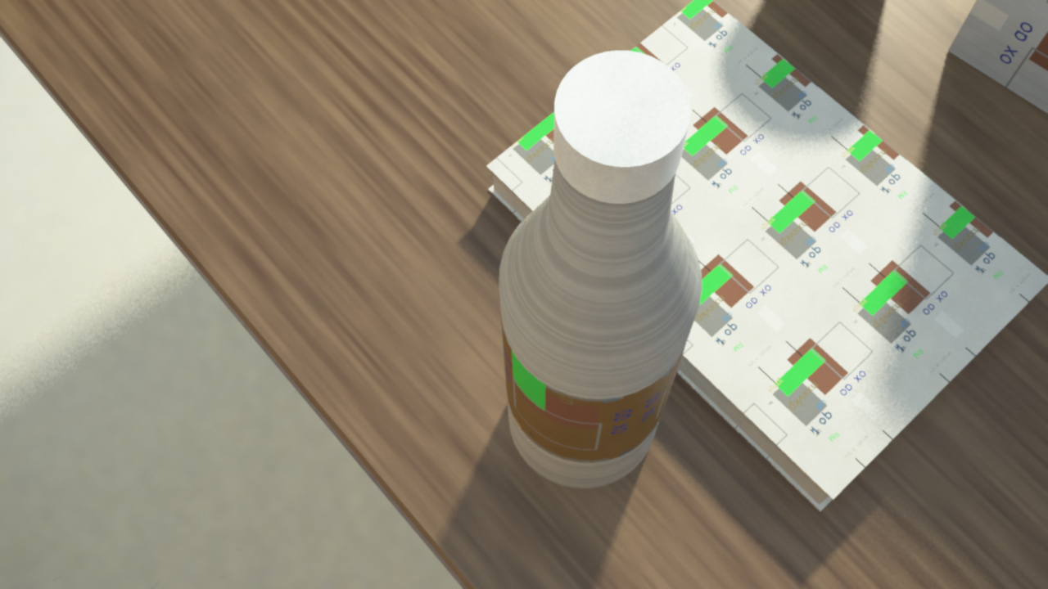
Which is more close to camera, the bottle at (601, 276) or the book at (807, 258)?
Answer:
the bottle
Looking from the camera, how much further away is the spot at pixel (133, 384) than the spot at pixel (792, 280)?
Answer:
695mm
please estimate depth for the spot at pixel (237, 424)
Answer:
1139mm
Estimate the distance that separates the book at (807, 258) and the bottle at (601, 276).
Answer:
197mm
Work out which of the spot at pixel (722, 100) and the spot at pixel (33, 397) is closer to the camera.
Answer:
the spot at pixel (722, 100)
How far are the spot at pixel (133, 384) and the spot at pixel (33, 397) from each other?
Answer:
101mm
